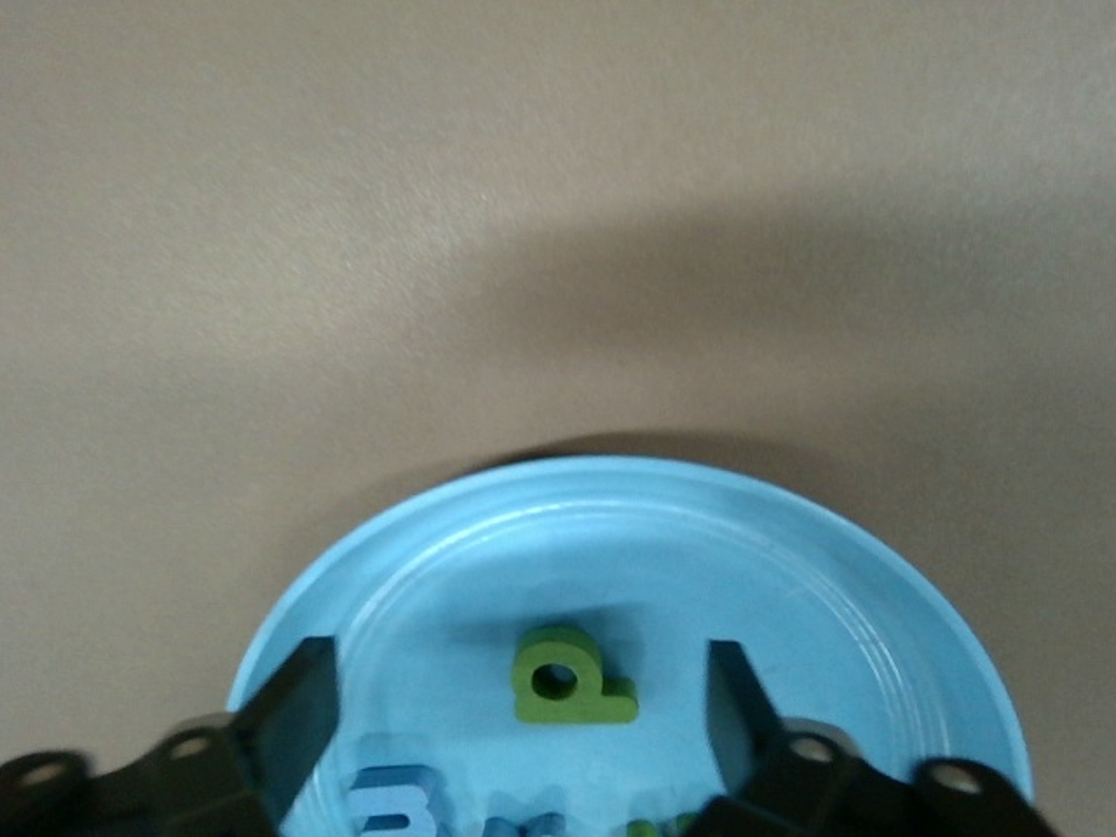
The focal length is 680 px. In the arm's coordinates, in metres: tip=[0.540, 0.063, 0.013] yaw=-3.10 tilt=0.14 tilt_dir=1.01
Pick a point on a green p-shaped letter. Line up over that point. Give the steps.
Green p-shaped letter: pixel (567, 679)
Where the gripper would land: (525, 663)
Gap right in the image ≈ 0.011 m
Gap up in the image ≈ -0.008 m
Image right, in the arm's axes = (cos(yaw), sin(yaw)) = (cos(-3.10), sin(-3.10)) = (-0.999, -0.042)
Image up, in the arm's axes = (-sin(yaw), cos(yaw)) = (0.042, -0.999)
Move = gap right × image right + gap up × image up = 0.011 × (-0.999, -0.042) + (-0.008) × (0.042, -0.999) = (-0.011, 0.008) m
Target = tip + move = (0.540, 0.063) + (-0.011, 0.008) = (0.529, 0.071) m
Length of the move = √((-0.011)² + 0.008²) = 0.014 m
Lined up already (within 0.02 m)? 0.014 < 0.02, so yes
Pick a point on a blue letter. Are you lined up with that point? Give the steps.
Blue letter: pixel (398, 808)
Where the gripper would land: (525, 663)
Gap right in the image ≈ -0.038 m
Gap up in the image ≈ -0.047 m
Image right, in the arm's axes = (cos(yaw), sin(yaw)) = (cos(-3.10), sin(-3.10)) = (-0.999, -0.042)
Image up, in the arm's axes = (-sin(yaw), cos(yaw)) = (0.042, -0.999)
Move = gap right × image right + gap up × image up = -0.038 × (-0.999, -0.042) + (-0.047) × (0.042, -0.999) = (0.036, 0.049) m
Target = tip + move = (0.540, 0.063) + (0.036, 0.049) = (0.576, 0.112) m
Length of the move = √(0.036² + 0.049²) = 0.061 m
Lined up (within 0.02 m)? 0.061 ≥ 0.02, so no
